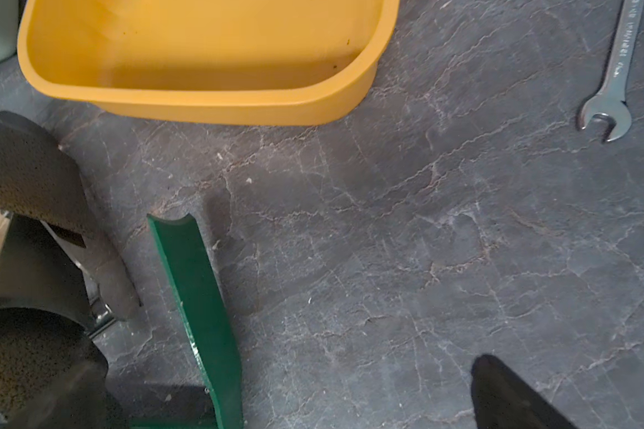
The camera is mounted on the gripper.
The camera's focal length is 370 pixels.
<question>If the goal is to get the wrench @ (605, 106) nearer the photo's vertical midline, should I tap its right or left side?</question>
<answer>Right.</answer>
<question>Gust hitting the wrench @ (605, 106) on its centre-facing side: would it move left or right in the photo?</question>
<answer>Right.</answer>
